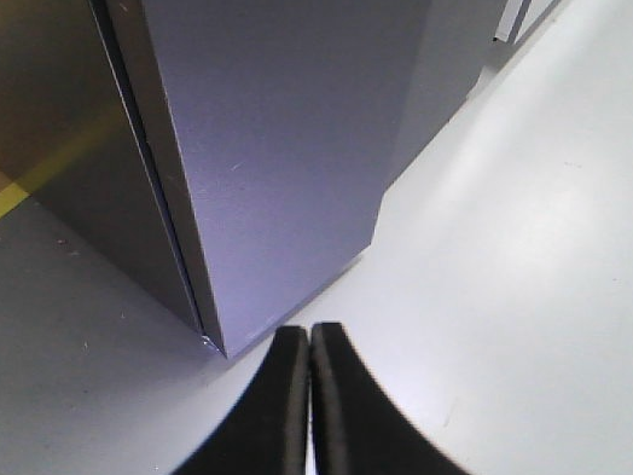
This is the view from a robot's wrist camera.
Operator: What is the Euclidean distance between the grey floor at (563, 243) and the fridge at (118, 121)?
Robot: About 95.8cm
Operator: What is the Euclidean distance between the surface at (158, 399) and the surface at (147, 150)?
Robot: About 59.4cm
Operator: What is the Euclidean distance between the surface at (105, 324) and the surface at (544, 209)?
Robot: About 92.3cm
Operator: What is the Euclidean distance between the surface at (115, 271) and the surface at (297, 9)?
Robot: About 77.2cm
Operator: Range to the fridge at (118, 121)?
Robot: About 62.4cm
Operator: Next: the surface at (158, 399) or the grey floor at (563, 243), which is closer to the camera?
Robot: The surface at (158, 399)
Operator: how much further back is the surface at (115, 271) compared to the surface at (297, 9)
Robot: About 60.4cm
